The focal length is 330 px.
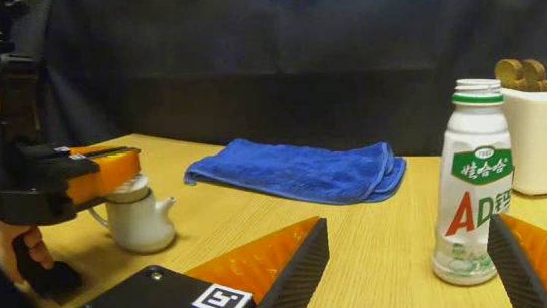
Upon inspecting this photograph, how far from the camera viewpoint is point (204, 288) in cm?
9.6

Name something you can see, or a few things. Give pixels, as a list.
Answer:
- white teapot [141, 221]
- white water bottle [473, 187]

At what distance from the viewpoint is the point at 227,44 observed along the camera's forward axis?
2.036ft

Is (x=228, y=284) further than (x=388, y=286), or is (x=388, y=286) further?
(x=388, y=286)

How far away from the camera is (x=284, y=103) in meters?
0.624

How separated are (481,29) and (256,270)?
1.906 feet

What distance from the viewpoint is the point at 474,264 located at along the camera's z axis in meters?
0.210

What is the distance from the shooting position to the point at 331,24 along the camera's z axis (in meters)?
0.531

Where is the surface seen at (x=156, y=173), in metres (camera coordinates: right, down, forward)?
(-0.221, 0.050, 0.567)

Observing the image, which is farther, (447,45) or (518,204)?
(447,45)

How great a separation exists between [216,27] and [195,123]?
0.243 metres

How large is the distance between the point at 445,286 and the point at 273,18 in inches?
22.06

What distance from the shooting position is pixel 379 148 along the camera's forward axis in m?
0.506

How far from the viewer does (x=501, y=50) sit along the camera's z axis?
0.444 metres

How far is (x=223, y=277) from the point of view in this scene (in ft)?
0.370

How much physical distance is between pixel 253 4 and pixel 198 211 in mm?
436

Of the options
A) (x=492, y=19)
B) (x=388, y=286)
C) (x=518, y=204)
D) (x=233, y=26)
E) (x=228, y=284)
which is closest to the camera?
(x=228, y=284)

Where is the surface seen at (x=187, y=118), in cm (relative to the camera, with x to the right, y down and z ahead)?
(-20.5, -7.9, 73.0)
